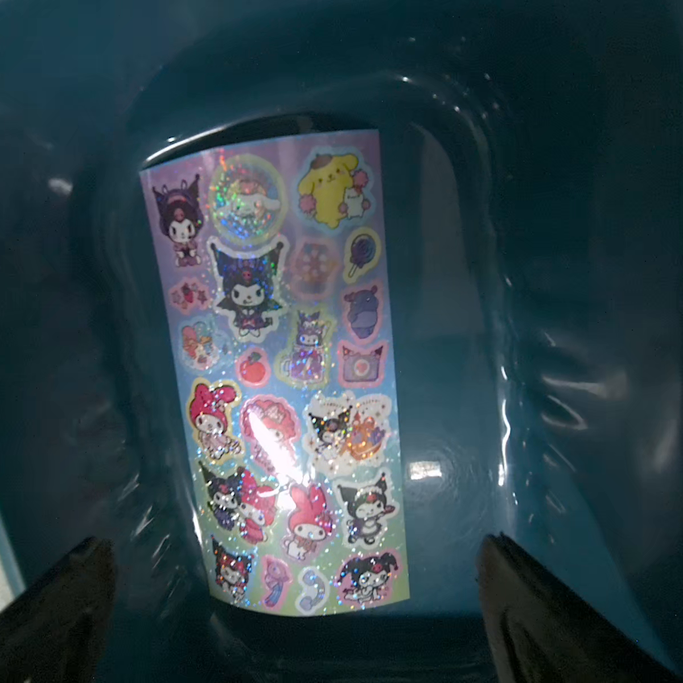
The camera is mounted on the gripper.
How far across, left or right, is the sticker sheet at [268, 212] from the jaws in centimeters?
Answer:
Left: 0.8 cm
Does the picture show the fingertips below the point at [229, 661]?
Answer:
No
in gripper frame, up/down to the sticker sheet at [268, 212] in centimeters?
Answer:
Up: 6.6 cm
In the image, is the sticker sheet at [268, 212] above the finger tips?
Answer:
Yes
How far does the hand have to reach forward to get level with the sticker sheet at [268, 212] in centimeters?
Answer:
6.9 cm
